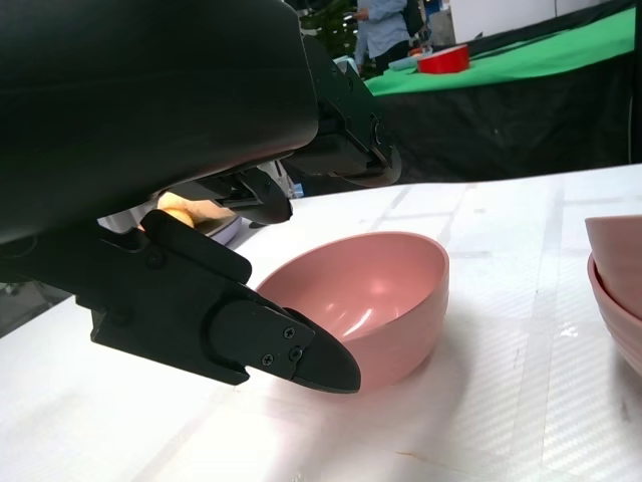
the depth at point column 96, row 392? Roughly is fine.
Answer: 12in.
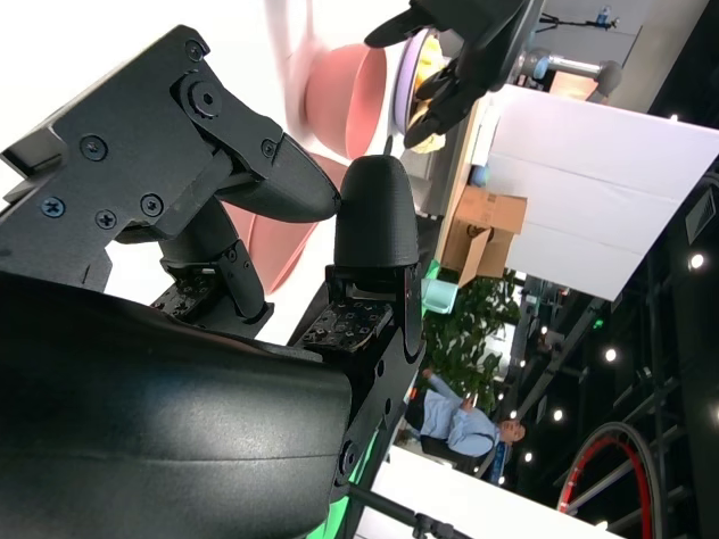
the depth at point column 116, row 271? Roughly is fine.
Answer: 11in.
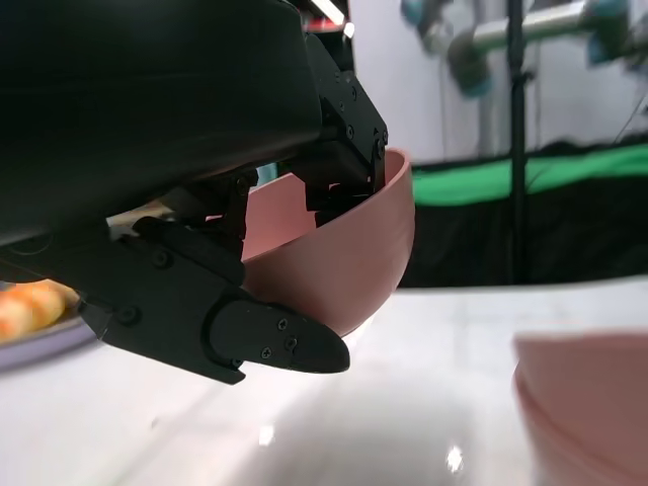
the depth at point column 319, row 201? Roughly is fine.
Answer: 5in.
